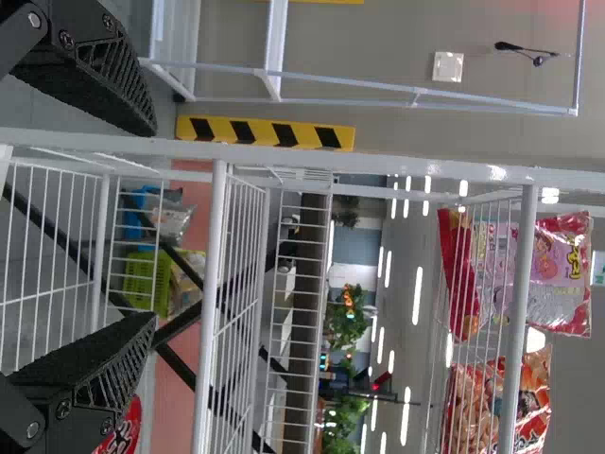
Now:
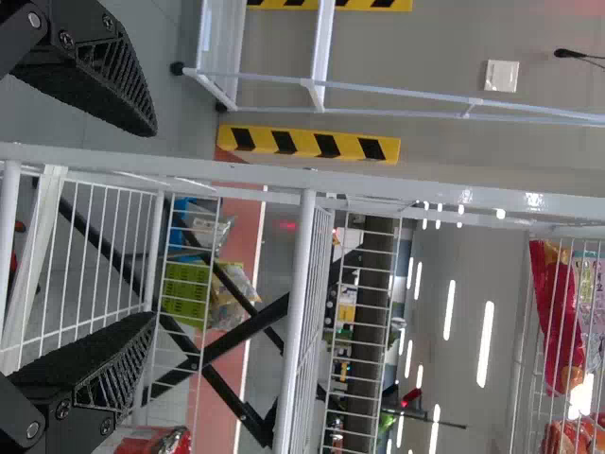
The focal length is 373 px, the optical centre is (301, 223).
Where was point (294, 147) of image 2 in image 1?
[253, 136]
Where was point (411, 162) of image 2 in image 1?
[365, 149]
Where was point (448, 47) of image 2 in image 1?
[398, 39]
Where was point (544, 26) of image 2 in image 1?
[485, 20]
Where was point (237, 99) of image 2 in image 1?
[195, 90]
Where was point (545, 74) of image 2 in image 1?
[487, 65]
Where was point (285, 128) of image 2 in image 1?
[243, 118]
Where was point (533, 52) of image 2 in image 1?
[476, 44]
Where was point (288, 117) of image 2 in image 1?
[246, 107]
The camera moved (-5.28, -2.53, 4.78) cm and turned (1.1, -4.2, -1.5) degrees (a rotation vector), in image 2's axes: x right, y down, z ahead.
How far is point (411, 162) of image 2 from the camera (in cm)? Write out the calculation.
Match in image 1: (365, 149)
Lens distortion: small
Without the rotation = (365, 149) rotated by (-1.1, 4.2, 1.5) degrees = (395, 157)
Parallax in x = 395 - 411 = -16 px
Pixels from centre = 395 - 301 = 94 px
Depth = (focal length * move right - pixels from centre * move ahead) / parallax = (373 * (-5.28) - 94 * 4.78) / (-16) = (-1969.44 - 449.32) / (-16) = -2418.76 / (-16) = 151.2 cm
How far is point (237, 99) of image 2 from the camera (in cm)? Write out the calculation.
Match in image 1: (195, 90)
Lens distortion: small
Without the rotation = (195, 90) rotated by (-1.1, 4.2, 1.5) degrees = (228, 98)
Parallax in x = 228 - 237 = -9 px, too small to triangulate
Depth by eye ~ 165.3 cm
